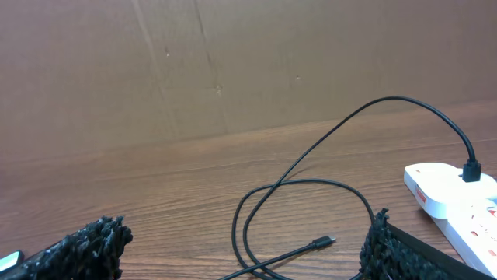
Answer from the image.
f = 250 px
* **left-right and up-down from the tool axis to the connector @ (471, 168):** 231mm right and 63mm down.
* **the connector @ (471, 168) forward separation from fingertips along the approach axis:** 151mm.
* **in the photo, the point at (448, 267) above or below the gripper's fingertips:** Below.
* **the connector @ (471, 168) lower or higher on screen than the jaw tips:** Higher.
